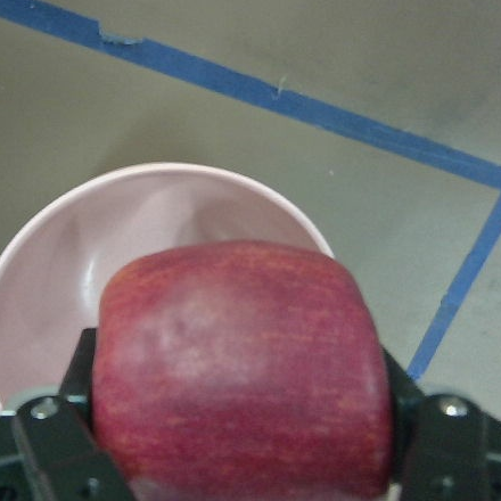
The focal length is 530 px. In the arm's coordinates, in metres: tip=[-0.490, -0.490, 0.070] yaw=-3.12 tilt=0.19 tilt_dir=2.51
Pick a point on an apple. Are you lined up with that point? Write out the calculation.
Apple: pixel (240, 386)
Where the gripper would land: (226, 355)
Error right in the image ≈ -0.007 m (measured parallel to the ground, though from here the point appears right of the landing spot)
Error up in the image ≈ 0.020 m (measured parallel to the ground, though from here the point appears below the landing spot)
Image right, in the arm's axes = (cos(yaw), sin(yaw)) = (cos(-3.12), sin(-3.12)) = (-1.000, -0.022)
Image up, in the arm's axes = (-sin(yaw), cos(yaw)) = (0.022, -1.000)
Move = error right × image right + error up × image up = -0.007 × (-1.000, -0.022) + 0.020 × (0.022, -1.000) = (0.007, -0.020) m
Goal = tip + move = (-0.490, -0.490) + (0.007, -0.020) = (-0.483, -0.510) m
Length of the move = √(0.007² + (-0.020)²) = 0.021 m
Lined up (within 0.02 m)? 0.021 ≥ 0.02, so no
